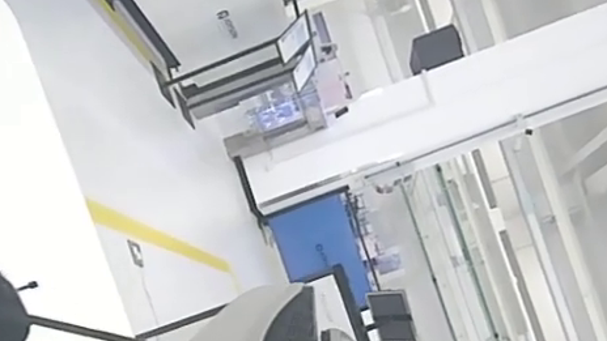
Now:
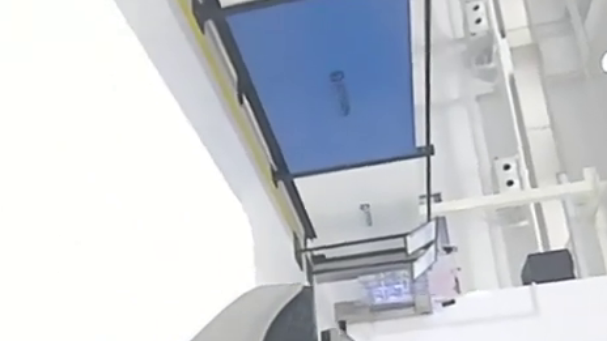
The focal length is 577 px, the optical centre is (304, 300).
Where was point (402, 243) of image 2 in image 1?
[275, 51]
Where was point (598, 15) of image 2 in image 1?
out of view
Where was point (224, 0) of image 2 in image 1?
out of view
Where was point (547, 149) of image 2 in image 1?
out of view
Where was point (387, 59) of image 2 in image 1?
out of view
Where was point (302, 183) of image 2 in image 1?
out of view
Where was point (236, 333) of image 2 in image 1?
moved
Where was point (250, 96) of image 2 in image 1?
out of view
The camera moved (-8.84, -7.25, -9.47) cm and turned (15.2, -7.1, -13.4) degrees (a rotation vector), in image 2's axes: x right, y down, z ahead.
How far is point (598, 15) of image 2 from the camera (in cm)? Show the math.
Match in image 1: out of view, so can't triangulate
Depth by eye ≈ 413.7 cm
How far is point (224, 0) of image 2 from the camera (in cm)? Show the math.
Match in image 1: out of view, so can't triangulate
Depth by eye ≈ 179.9 cm
